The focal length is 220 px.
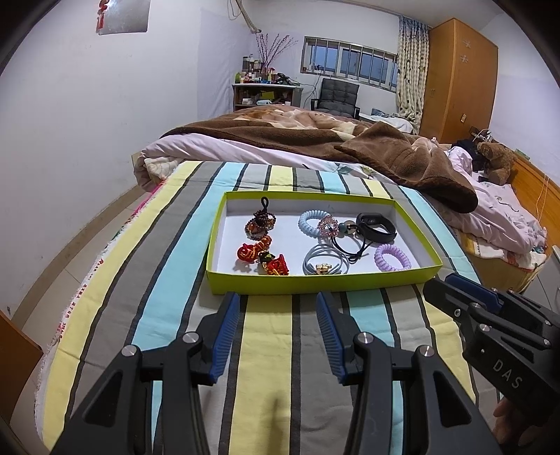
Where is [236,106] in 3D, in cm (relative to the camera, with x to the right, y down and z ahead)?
(-46.7, -157.8, 215.0)

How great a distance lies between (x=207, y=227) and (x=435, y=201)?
65.2cm

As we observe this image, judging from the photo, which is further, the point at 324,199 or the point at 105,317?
the point at 324,199

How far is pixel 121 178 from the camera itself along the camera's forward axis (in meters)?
1.072

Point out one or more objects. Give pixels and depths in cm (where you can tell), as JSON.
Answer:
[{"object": "striped bedspread", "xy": [270, 350], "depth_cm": 16.8}, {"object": "brown beaded charm", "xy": [261, 224], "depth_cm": 27.4}, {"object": "lime-green shallow box", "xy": [315, 282], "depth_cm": 19.9}, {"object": "light-blue coil tie", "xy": [312, 224]}, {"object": "grey hair tie", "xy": [326, 264]}, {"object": "purple coil tie", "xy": [392, 257]}]

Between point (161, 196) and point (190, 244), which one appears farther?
point (161, 196)

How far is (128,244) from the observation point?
0.791 ft

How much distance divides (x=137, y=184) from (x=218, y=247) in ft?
4.549

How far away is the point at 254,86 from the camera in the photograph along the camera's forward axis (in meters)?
2.037

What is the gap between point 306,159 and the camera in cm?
58.6

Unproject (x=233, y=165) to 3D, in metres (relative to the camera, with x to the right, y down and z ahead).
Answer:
(-0.093, -0.164, 0.439)

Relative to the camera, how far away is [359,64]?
5.964 feet

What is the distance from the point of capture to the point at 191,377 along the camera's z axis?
0.058 m

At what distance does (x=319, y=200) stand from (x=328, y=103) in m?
2.410

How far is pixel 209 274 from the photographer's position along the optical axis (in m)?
0.186

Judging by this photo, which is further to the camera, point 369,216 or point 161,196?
point 161,196

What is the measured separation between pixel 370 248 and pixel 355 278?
8.9 centimetres

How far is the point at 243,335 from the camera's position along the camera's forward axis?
0.176 meters
